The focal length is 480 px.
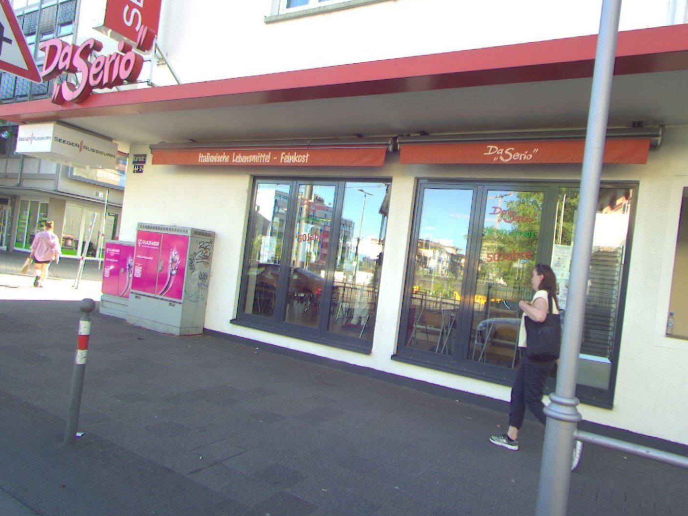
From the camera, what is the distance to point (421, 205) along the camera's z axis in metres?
6.42

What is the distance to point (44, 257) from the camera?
12.9 meters

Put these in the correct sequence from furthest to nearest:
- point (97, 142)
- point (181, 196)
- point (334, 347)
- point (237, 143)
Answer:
point (97, 142)
point (181, 196)
point (237, 143)
point (334, 347)

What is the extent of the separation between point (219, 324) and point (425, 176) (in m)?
4.24

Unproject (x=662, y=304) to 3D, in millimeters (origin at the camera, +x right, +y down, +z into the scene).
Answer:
(3314, 464, 4779)

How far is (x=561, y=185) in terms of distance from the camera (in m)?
5.47

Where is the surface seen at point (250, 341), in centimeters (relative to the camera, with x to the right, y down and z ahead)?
(-148, 129, 773)

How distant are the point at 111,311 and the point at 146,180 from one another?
2.48 metres

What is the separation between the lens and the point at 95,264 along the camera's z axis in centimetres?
2650

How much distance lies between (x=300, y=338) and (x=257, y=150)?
9.31ft

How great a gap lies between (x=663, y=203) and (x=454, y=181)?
2.40 m

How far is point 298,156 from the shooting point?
7.07m

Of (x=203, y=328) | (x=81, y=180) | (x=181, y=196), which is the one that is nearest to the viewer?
(x=203, y=328)

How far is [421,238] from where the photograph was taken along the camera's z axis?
21.8 feet

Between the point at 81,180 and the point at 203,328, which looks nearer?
the point at 203,328

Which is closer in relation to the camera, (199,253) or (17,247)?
(199,253)

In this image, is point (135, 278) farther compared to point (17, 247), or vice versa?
point (17, 247)

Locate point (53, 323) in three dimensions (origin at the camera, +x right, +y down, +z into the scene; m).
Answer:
(-4.66, 1.02, 7.98)

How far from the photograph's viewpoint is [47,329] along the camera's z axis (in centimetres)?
756

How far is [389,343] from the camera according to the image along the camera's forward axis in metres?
6.44

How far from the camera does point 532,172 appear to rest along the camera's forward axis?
222 inches

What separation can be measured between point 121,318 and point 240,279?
2666mm

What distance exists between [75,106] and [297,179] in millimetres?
3748
